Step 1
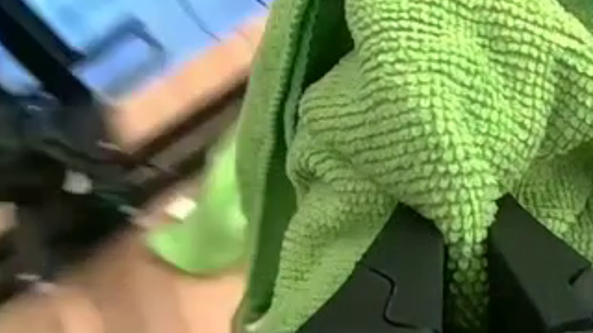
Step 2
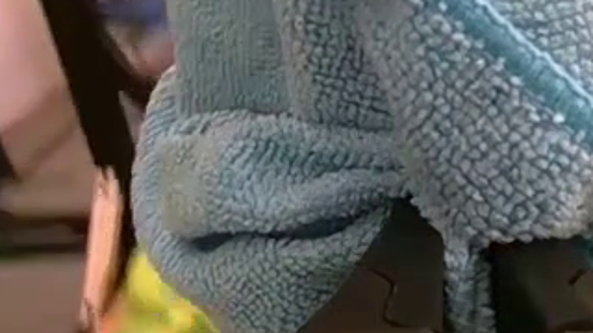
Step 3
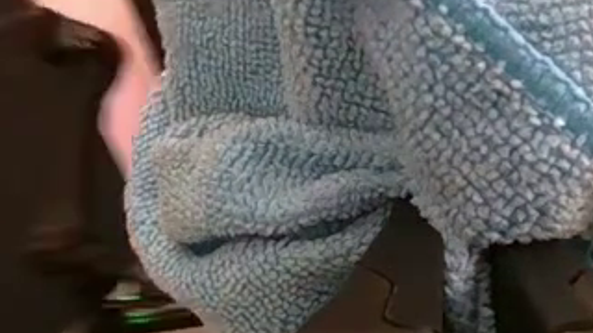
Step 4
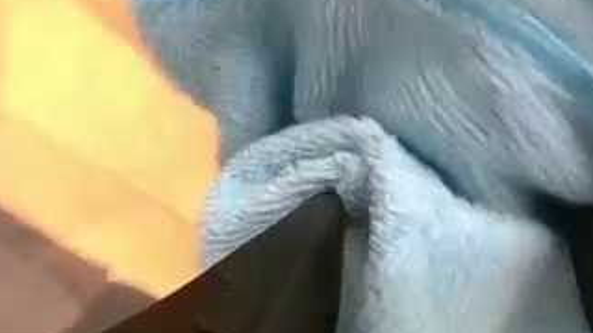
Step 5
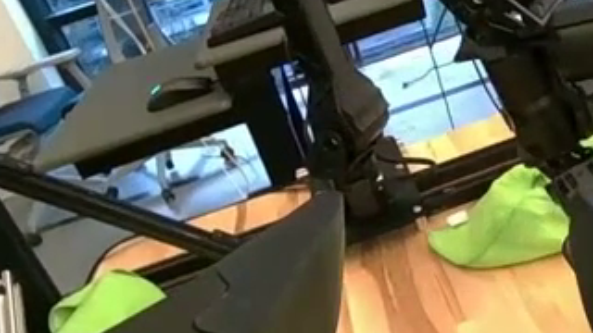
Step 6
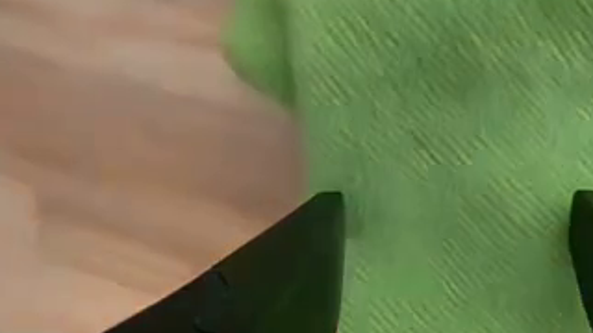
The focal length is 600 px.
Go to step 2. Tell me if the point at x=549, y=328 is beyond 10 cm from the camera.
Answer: nope
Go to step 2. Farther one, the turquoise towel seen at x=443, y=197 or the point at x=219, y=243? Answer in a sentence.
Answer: The point at x=219, y=243 is deeper.
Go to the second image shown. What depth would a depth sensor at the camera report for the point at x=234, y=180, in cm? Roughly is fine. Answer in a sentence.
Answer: Its depth is about 10 cm.
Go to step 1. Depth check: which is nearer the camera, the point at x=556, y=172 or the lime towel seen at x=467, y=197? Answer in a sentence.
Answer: I'd say the lime towel seen at x=467, y=197.
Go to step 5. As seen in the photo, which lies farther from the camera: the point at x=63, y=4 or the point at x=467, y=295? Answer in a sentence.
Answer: The farther one is the point at x=63, y=4.
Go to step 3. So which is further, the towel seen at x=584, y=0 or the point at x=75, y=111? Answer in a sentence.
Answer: The point at x=75, y=111 is deeper.
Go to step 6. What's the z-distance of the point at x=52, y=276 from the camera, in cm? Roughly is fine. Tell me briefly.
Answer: Approximately 20 cm.
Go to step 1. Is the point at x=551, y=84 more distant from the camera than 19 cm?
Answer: nope
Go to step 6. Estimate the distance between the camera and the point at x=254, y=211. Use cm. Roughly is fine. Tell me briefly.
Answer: About 17 cm from the camera.
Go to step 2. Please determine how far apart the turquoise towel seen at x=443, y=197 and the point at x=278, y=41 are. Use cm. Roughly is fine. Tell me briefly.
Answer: About 4 cm, straight-line.
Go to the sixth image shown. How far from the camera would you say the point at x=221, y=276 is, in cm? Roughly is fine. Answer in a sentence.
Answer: It's 7 cm away.
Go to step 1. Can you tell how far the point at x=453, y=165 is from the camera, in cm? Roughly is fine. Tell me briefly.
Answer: Roughly 9 cm from the viewpoint.
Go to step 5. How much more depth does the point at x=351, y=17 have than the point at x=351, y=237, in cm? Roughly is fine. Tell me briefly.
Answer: 34 cm behind.
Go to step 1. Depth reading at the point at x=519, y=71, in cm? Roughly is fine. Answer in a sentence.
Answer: It's about 10 cm away.
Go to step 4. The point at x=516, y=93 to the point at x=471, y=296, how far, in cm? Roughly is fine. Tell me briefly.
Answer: About 3 cm, straight-line.
